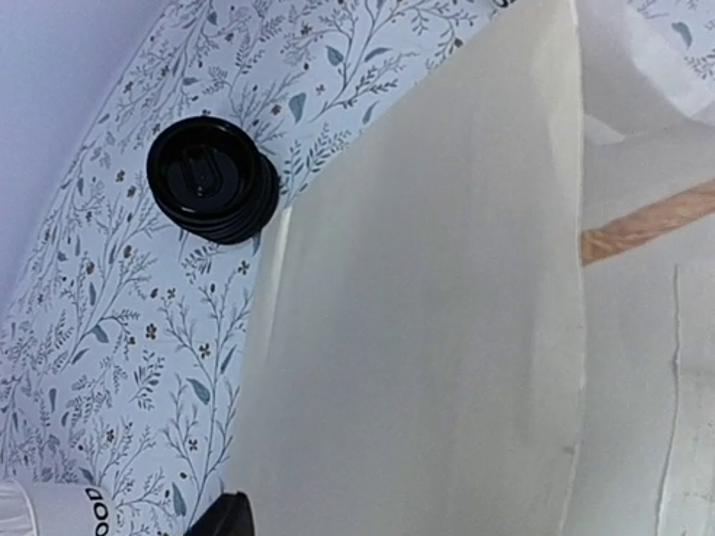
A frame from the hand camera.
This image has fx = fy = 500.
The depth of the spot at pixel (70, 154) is 63.2 centimetres.
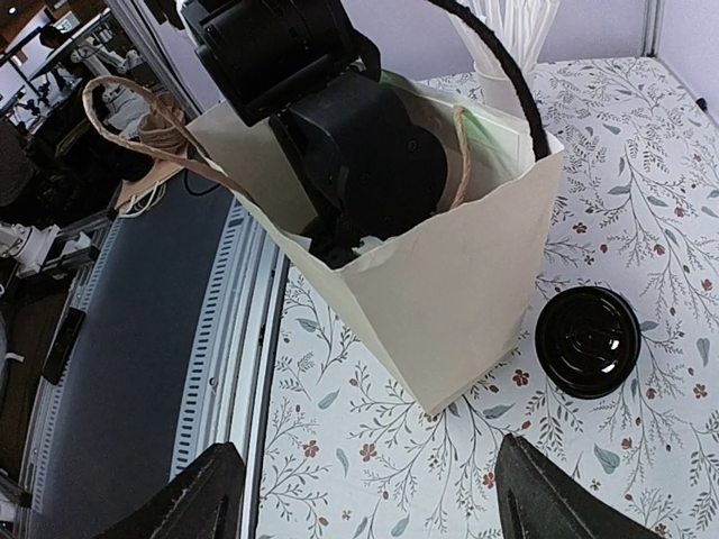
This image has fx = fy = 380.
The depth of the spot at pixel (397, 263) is 15.8 centimetres.
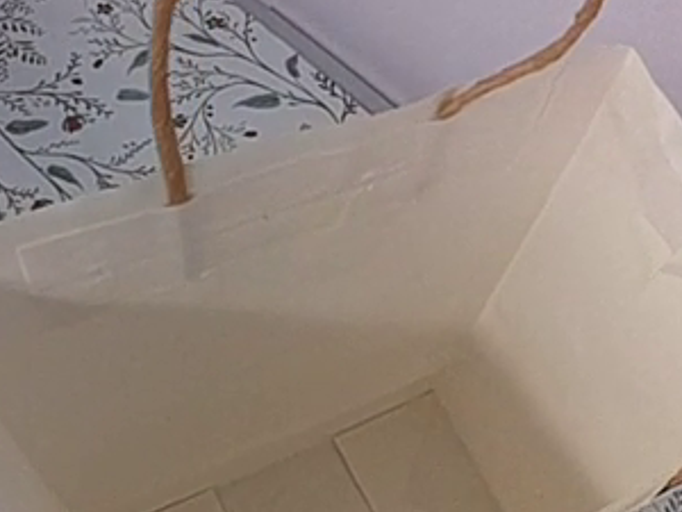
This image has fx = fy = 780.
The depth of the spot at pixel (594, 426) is 29.6 centimetres.
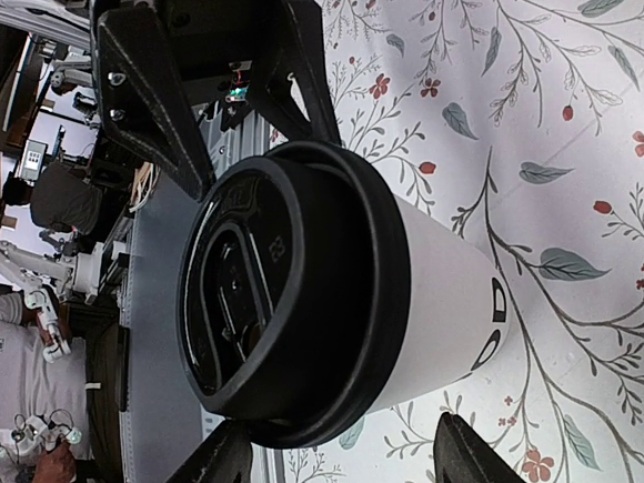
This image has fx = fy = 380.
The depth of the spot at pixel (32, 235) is 257.1 centimetres.
